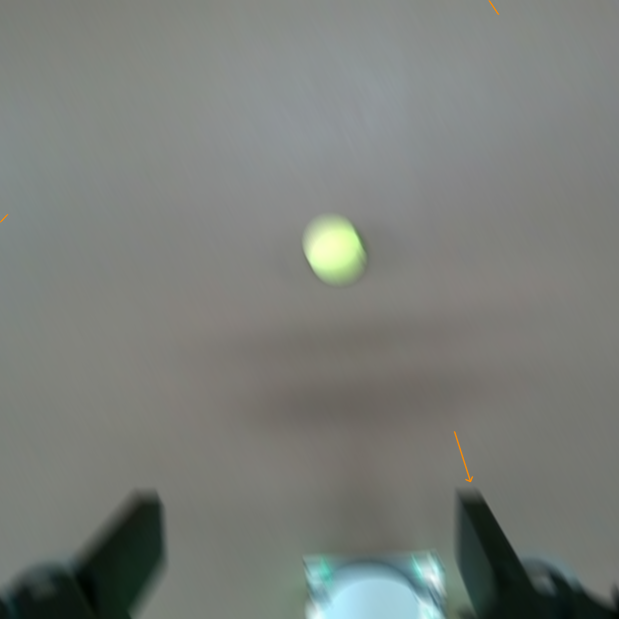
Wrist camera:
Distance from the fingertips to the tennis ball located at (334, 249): 17.0 inches.
